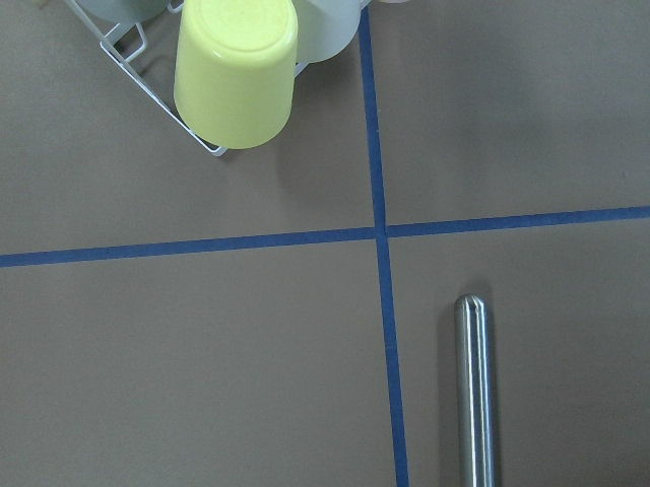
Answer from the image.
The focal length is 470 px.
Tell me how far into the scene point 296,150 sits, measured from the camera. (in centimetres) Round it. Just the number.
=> 39
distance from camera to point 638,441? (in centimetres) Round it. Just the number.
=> 38
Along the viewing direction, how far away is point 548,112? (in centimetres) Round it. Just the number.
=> 39
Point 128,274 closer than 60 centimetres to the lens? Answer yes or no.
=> Yes.
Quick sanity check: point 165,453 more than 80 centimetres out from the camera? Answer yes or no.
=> No.
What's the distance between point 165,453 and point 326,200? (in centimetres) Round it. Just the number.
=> 24
